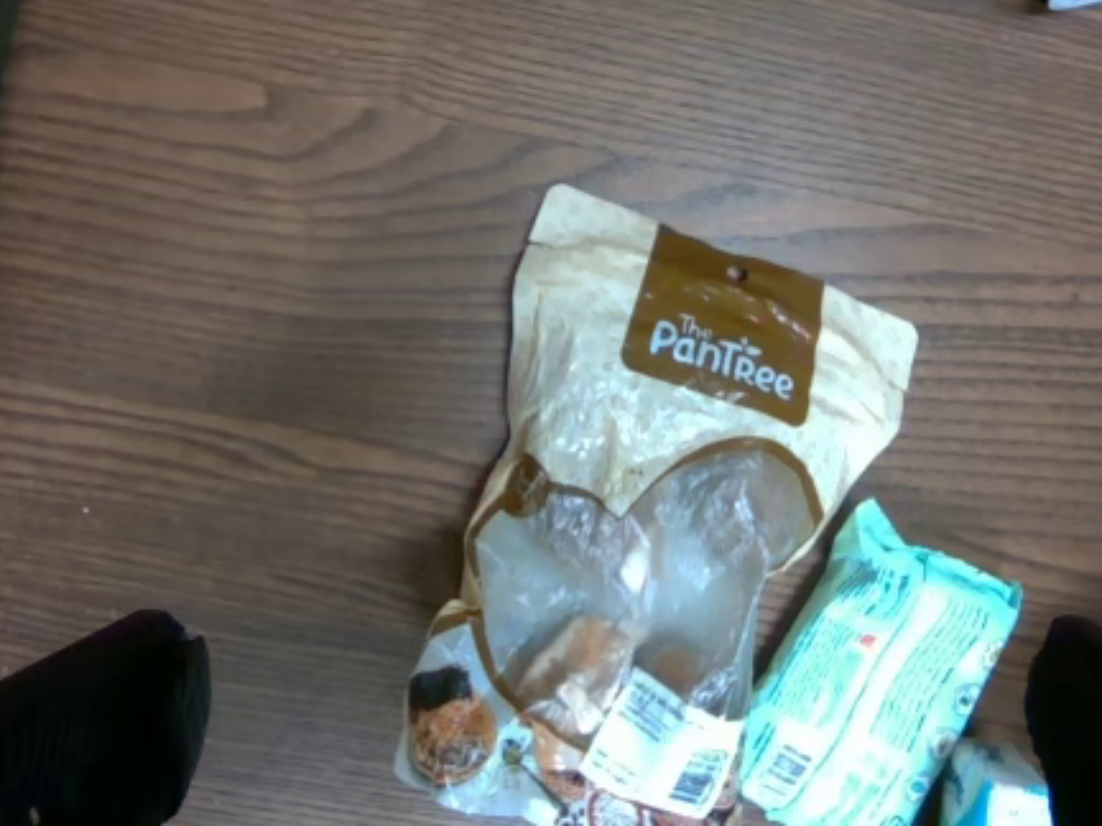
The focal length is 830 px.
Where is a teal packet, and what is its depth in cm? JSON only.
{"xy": [886, 656], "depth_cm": 30.2}
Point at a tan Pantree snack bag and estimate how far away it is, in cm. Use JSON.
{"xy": [710, 376], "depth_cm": 28.5}
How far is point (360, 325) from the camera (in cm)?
30.8
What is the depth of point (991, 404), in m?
0.331
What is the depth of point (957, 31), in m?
0.327
